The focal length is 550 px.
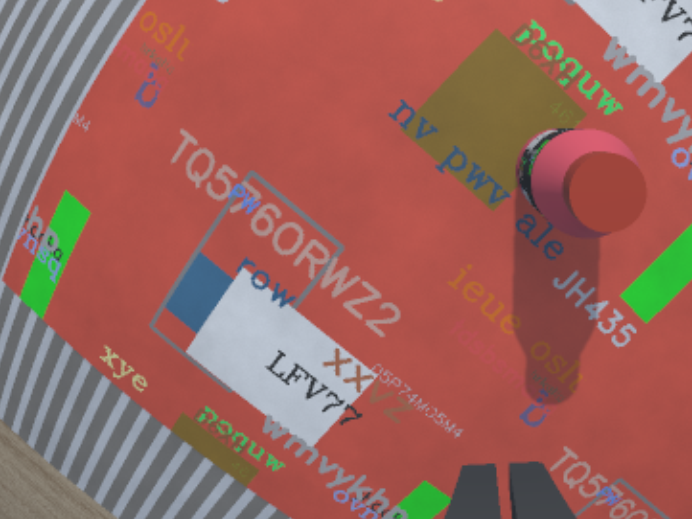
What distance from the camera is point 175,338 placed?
13.41 inches

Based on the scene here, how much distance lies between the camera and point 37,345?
0.369 metres

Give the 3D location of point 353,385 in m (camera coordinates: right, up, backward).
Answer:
(0.004, -0.076, -0.326)

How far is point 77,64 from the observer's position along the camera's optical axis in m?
0.312

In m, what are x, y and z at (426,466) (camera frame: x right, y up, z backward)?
(0.050, -0.133, -0.332)

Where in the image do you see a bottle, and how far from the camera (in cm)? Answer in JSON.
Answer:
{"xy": [581, 182], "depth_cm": 18.3}

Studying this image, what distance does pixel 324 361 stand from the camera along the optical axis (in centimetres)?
32.6

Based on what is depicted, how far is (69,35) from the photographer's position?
30.9cm

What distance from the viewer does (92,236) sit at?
1.097 ft

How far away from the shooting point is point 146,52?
300 mm

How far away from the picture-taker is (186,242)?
323 mm
